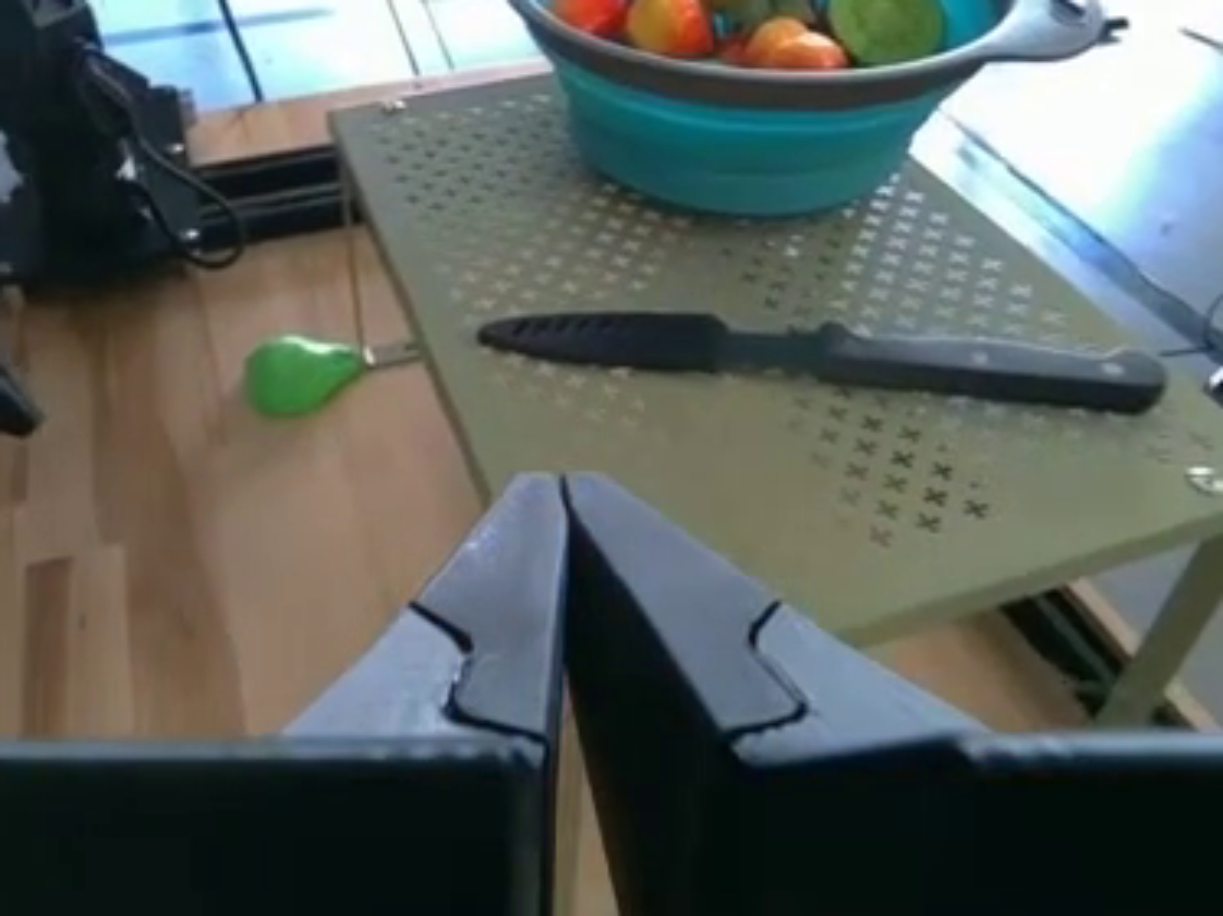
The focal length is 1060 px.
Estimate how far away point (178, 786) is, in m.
0.033
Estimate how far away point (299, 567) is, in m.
0.477
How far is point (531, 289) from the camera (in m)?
0.384
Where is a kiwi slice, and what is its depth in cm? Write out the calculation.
Pixel: (884, 1)
Opposite edges: (828, 16), (943, 16)
Apparent size = 943 - 828 = 115 px
Real size: about 4.7 cm
Distance from the camera = focal length * real size / apparent size = 1060 * 4.7 / 115 = 43.3 cm
